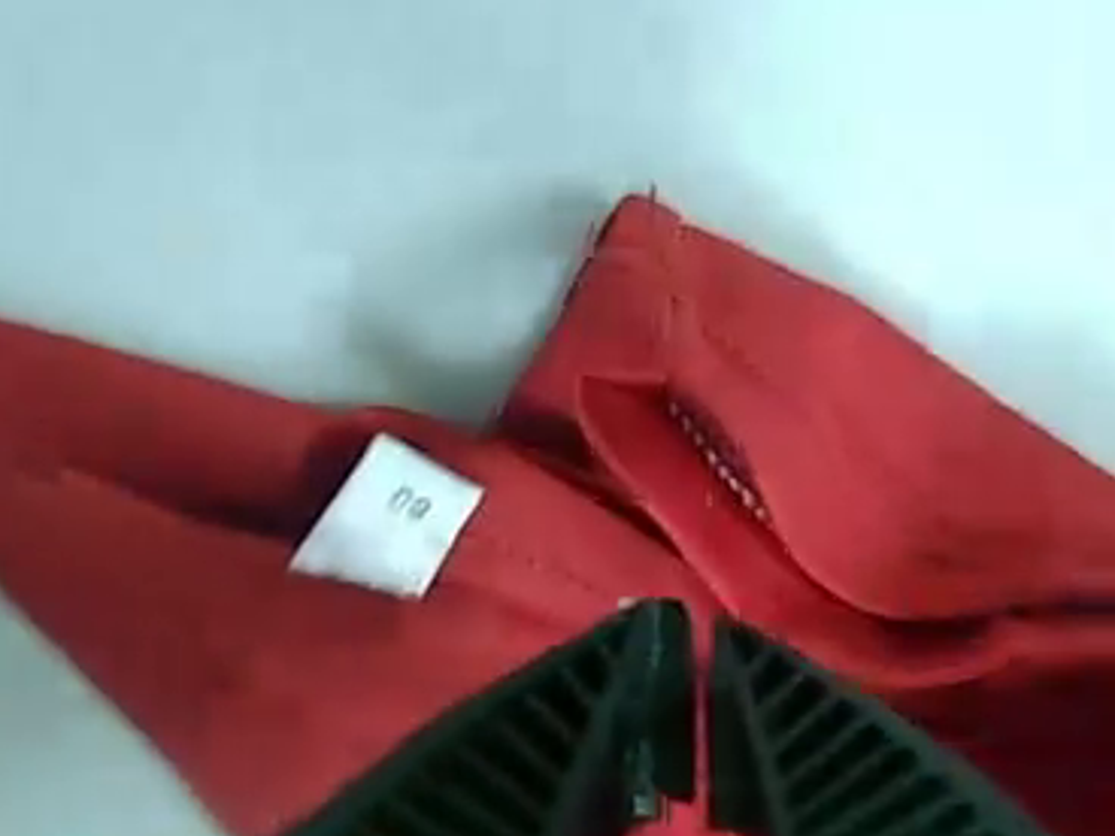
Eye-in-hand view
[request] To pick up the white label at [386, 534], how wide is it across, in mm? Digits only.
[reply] 15
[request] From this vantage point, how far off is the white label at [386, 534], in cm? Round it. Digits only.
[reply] 16
